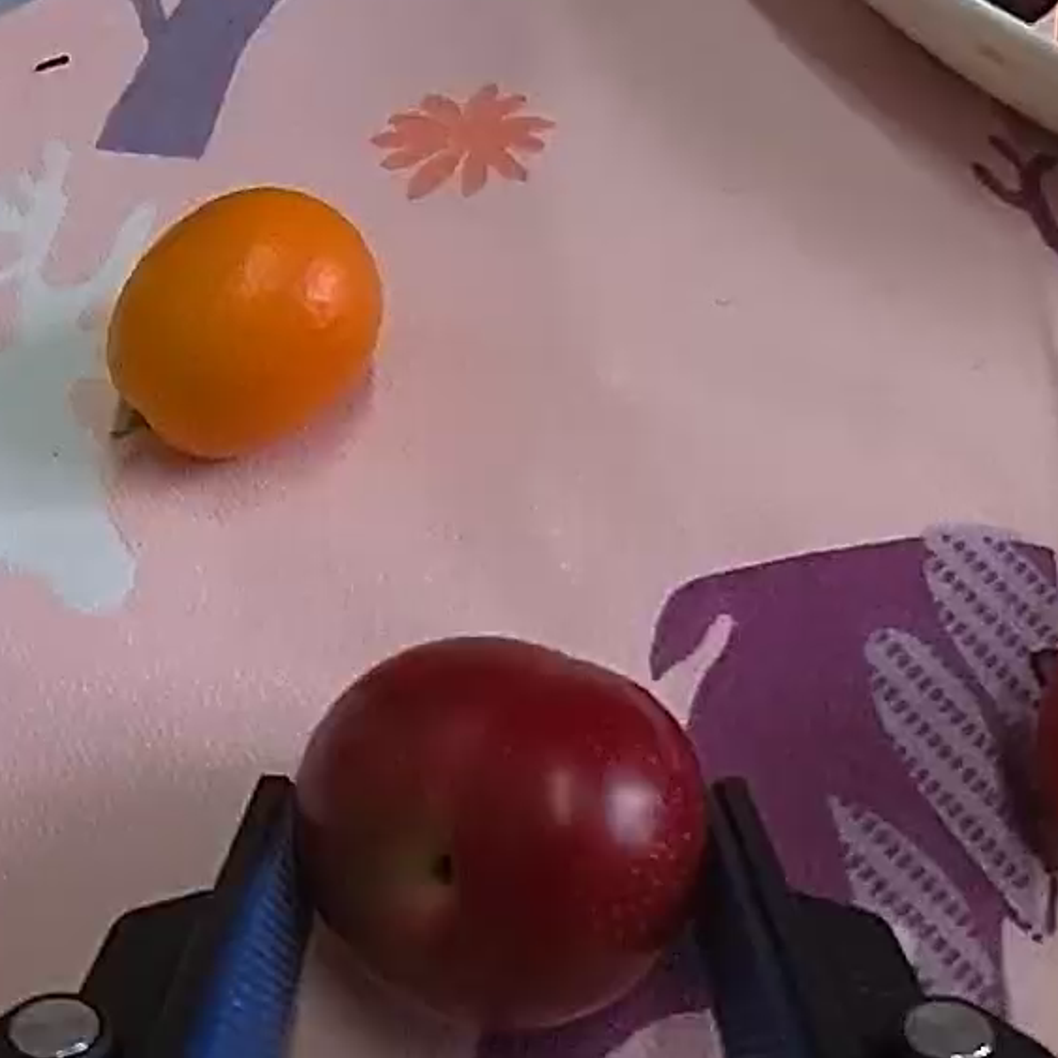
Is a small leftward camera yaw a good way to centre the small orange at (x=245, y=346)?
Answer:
yes
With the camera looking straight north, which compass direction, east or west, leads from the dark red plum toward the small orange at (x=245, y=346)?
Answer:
west
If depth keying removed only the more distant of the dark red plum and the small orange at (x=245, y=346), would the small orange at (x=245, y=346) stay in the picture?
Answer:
no
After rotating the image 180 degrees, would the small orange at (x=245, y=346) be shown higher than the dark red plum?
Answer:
no
